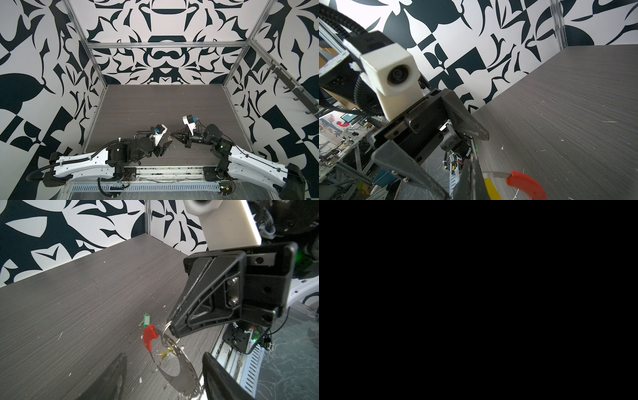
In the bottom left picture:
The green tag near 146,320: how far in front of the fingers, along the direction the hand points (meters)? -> 0.25m along the approach axis.
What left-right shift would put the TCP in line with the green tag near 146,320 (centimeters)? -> Best guess: 5cm to the left.
